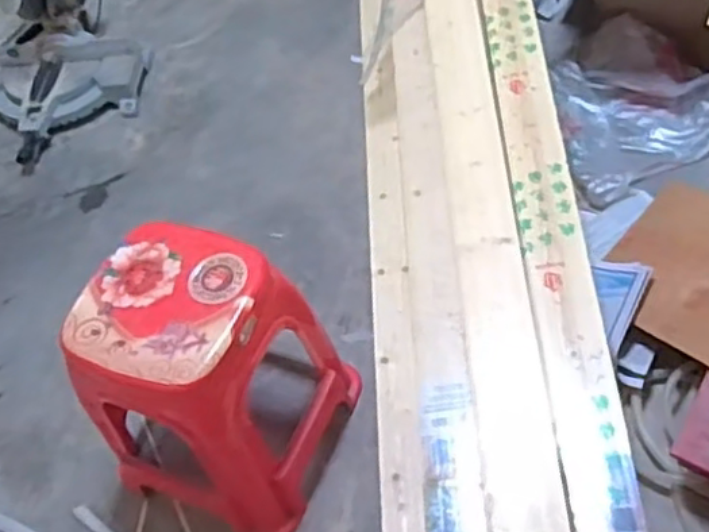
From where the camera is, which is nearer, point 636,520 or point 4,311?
point 636,520

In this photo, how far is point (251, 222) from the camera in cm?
208.3

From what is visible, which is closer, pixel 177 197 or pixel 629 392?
pixel 629 392

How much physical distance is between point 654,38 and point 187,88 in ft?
4.037

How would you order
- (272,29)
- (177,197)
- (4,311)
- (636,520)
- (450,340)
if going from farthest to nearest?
(272,29)
(177,197)
(4,311)
(450,340)
(636,520)

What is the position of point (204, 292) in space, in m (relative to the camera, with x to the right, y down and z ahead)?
(-0.238, 0.042, 1.309)

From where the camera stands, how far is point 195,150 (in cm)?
223.1

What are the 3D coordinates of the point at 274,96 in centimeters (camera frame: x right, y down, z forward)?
(-21.6, -45.9, 225.0)

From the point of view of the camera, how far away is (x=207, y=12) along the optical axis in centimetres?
253.2

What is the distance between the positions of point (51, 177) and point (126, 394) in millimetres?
1095

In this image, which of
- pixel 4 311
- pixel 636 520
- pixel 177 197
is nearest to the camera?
pixel 636 520

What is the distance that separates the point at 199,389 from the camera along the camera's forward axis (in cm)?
125.1

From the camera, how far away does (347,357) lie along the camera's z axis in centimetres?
173.8

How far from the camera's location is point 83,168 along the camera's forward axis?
2.240 meters

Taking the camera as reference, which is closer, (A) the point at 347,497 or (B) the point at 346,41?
(A) the point at 347,497

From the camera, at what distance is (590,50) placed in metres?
2.037

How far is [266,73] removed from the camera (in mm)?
2279

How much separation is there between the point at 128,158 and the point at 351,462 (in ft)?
3.622

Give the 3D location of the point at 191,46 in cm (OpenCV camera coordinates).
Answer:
(-47.7, -64.0, 242.9)

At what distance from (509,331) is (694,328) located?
48.8 centimetres

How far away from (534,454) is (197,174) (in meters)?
1.383

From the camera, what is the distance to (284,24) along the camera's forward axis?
240.4cm

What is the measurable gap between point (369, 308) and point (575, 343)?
2.080ft
